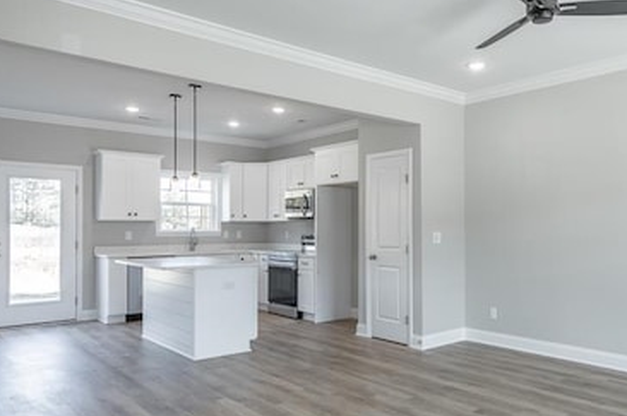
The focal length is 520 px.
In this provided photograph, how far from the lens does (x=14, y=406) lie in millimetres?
4215

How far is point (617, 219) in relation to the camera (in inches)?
173

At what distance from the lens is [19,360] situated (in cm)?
565

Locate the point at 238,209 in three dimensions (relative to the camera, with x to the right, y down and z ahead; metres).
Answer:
(-1.17, 0.04, 8.94)

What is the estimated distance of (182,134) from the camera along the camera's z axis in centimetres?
869

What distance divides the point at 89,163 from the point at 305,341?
13.9 feet

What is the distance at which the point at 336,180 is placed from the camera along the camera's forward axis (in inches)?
282

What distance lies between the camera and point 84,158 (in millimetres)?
8019

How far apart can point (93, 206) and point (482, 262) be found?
5.57 metres

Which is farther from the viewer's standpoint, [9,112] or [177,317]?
[9,112]

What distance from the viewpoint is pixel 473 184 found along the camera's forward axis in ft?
18.9

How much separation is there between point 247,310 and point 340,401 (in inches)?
78.4

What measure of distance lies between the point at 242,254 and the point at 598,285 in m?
5.68

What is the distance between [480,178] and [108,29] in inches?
151

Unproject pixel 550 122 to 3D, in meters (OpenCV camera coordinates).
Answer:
(2.41, -0.87, 4.99)

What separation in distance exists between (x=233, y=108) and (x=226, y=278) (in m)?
2.33

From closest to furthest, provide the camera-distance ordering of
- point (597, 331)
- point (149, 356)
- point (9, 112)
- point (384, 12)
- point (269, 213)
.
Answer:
point (384, 12)
point (597, 331)
point (149, 356)
point (9, 112)
point (269, 213)

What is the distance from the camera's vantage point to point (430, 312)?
5.56 m

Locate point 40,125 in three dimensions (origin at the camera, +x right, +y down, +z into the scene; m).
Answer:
(-3.58, -1.08, 7.75)

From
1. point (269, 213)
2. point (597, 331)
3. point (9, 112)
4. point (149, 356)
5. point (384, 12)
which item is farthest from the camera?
point (269, 213)

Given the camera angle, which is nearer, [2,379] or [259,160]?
[2,379]

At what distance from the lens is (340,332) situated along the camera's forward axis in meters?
6.52

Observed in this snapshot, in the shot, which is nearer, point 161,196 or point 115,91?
point 115,91
